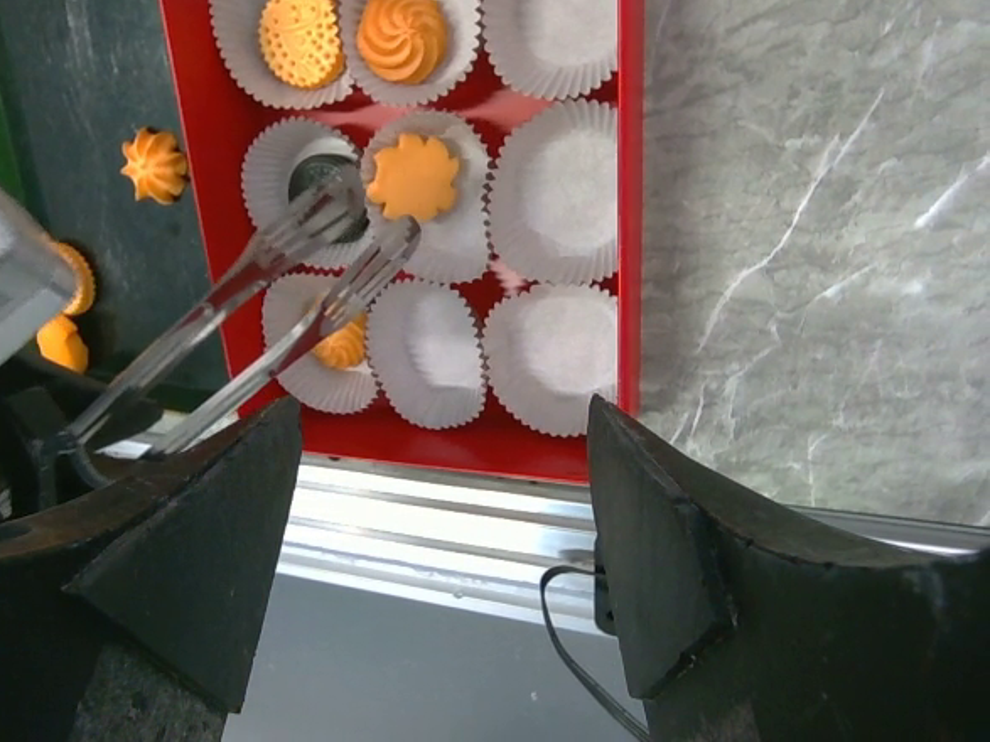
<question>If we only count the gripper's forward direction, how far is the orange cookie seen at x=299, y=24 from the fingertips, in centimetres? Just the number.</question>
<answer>23.6</answer>
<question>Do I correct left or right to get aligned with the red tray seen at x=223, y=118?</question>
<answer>left</answer>
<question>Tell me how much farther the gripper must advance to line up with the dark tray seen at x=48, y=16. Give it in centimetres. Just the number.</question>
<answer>30.4</answer>
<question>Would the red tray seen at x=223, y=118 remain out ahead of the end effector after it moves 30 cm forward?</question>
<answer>Nope.</answer>
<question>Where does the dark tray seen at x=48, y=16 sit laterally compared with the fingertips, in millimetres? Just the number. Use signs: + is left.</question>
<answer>240</answer>
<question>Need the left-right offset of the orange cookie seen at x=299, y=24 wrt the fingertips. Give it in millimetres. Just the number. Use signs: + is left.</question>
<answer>76</answer>
